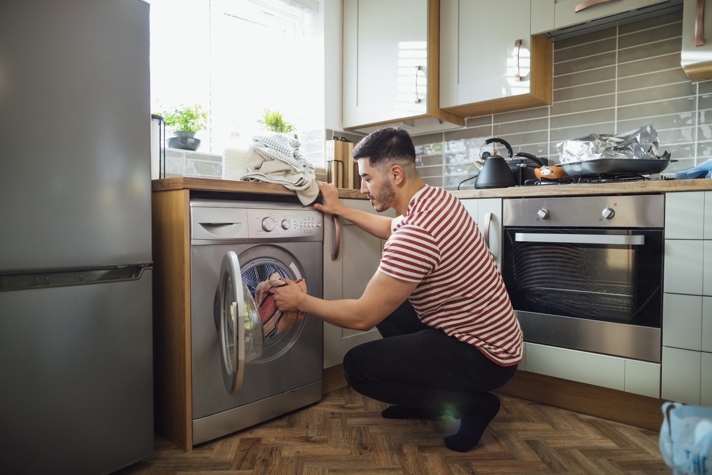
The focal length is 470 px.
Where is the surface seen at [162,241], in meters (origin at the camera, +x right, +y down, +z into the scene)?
(-0.68, 0.01, 1.66)

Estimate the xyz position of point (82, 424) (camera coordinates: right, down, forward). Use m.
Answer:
(-0.77, 0.53, 1.33)

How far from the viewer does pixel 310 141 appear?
292 centimetres

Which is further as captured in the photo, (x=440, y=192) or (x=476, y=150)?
(x=476, y=150)

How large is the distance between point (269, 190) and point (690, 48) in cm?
175

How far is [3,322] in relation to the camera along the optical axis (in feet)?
3.90

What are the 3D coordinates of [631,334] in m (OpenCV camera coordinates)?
(1.04, 0.37, 1.79)

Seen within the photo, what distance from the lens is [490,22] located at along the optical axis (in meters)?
2.42

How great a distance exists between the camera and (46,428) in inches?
49.4

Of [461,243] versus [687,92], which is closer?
[461,243]

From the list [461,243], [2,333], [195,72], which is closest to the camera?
[2,333]

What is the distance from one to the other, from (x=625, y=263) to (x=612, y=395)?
0.54 m

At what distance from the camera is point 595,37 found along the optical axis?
92.8 inches

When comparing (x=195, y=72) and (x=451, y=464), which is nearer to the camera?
(x=451, y=464)

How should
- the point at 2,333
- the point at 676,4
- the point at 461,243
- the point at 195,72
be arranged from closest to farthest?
1. the point at 2,333
2. the point at 461,243
3. the point at 676,4
4. the point at 195,72

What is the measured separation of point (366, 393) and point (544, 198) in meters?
1.09

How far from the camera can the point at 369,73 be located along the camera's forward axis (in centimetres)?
281

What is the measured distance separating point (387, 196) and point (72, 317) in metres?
1.05

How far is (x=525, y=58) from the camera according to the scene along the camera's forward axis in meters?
2.29

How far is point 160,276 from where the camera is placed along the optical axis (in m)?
1.68

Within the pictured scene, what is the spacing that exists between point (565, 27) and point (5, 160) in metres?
2.25

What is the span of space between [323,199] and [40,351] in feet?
3.73

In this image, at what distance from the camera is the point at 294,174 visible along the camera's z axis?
6.12ft
